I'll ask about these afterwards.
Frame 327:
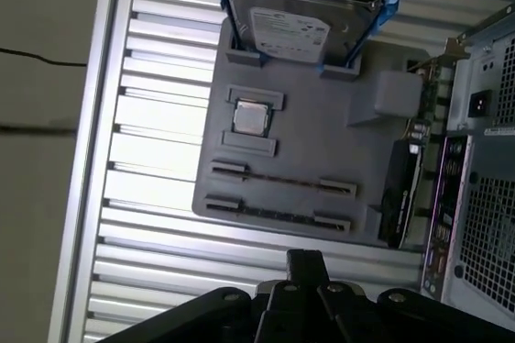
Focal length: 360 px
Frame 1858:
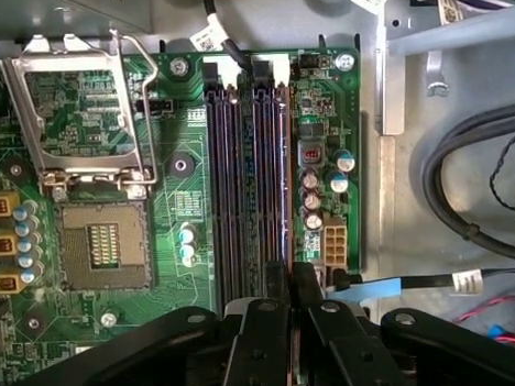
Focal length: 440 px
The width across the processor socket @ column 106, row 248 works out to 4.0 centimetres.
